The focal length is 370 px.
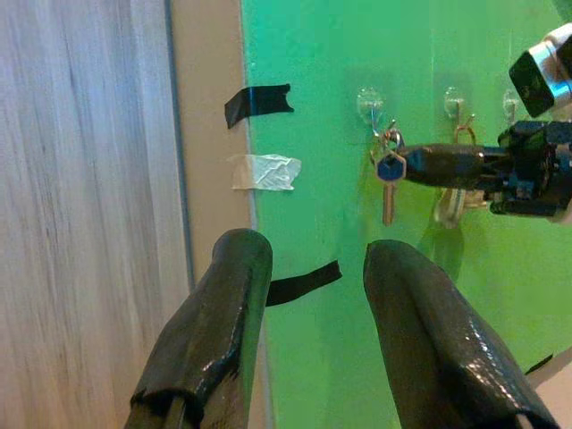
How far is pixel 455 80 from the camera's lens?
0.840ft

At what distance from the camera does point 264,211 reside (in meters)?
0.21

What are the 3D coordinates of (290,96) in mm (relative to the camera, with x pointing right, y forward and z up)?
(1, 200, 66)

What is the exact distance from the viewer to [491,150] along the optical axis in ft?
0.72

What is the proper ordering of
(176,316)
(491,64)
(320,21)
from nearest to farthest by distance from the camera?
(176,316), (320,21), (491,64)

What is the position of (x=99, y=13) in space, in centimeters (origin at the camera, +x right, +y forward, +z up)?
(-15.1, 28.4, 16.1)

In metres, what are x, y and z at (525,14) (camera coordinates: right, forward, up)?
(0.197, 0.295, 0.167)

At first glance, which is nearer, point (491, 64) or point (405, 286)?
point (405, 286)

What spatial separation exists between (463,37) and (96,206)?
1.034ft

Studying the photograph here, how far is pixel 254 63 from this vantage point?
7.47 inches

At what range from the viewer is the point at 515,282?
0.33 metres

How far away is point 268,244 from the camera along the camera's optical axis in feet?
0.33

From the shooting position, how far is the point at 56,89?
27.6 centimetres

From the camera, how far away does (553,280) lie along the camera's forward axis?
367 mm

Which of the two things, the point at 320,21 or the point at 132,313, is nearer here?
the point at 320,21

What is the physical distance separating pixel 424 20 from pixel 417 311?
234 millimetres

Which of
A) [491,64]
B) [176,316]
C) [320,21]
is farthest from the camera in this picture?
[491,64]

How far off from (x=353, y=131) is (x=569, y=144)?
0.12 meters

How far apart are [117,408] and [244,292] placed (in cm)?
34.2

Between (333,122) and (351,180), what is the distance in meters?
0.04

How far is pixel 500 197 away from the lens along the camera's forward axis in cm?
22.7

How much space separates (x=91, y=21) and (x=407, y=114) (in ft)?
0.84

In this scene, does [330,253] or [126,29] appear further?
[126,29]
